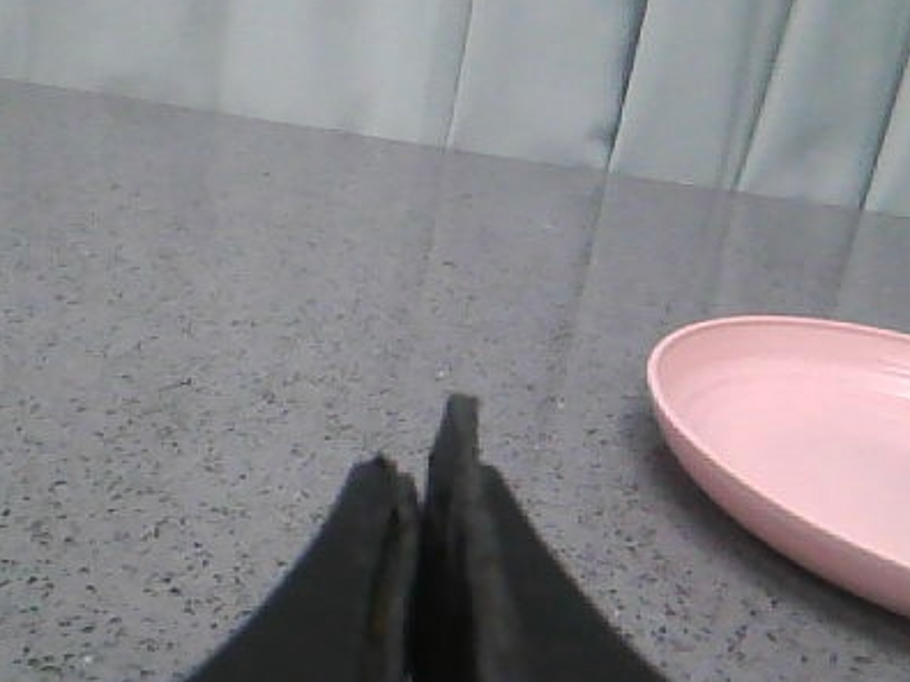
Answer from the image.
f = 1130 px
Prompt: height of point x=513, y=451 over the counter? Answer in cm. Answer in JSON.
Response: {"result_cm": 0.0}

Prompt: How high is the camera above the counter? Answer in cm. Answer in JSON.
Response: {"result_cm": 16.6}

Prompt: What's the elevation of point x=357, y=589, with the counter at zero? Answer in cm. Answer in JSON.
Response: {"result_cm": 11.2}

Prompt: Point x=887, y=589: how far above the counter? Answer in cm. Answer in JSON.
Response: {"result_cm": 1.6}

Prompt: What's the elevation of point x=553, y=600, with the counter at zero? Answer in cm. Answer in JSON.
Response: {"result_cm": 11.5}

